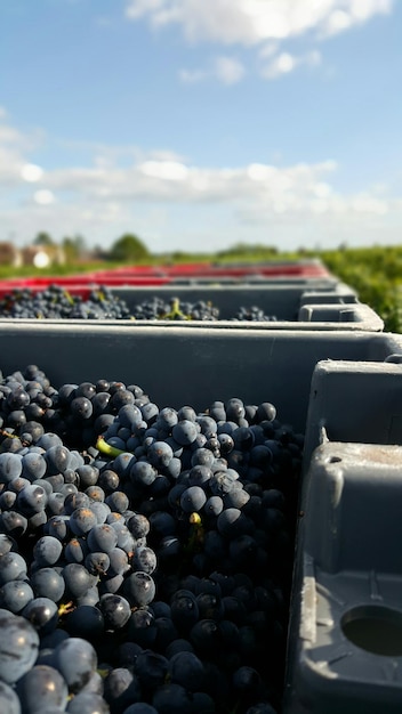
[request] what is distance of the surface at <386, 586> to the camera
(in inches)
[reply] 41.8in
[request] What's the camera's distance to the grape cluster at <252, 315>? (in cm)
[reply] 193.9cm
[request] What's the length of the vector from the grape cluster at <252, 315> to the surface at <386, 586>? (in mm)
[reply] 958mm
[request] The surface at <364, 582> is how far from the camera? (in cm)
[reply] 106.7cm
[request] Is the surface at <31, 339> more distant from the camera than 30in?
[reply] yes
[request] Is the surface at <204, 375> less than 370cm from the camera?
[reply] yes
